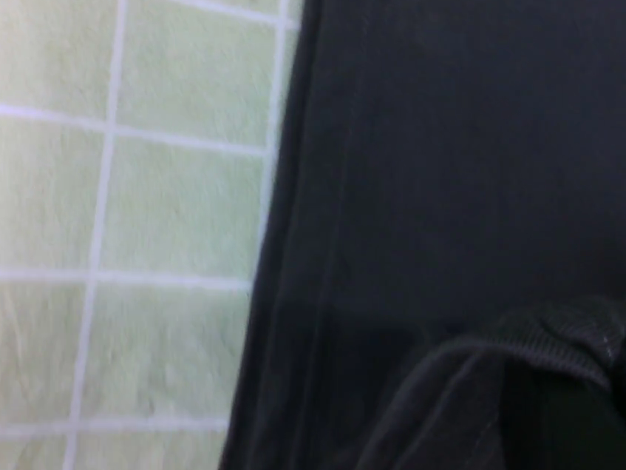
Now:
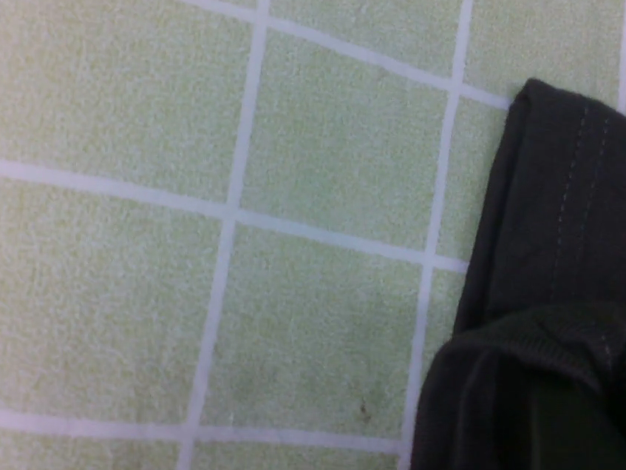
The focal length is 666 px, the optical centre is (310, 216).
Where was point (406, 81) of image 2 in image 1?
out of view
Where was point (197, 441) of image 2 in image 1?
out of view
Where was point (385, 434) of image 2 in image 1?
[268, 10]
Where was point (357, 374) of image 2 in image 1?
out of view
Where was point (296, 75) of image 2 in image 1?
out of view
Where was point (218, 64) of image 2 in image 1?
out of view
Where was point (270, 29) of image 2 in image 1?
out of view
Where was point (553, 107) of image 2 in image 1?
out of view
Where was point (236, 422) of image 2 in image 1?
out of view
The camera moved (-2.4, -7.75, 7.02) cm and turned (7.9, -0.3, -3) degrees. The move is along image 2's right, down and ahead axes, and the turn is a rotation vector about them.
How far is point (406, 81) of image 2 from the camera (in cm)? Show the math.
Match in image 1: out of view, so can't triangulate
Depth ≈ 14.4 cm
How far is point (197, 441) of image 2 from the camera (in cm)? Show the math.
Match in image 1: out of view, so can't triangulate
Depth ≈ 12.1 cm
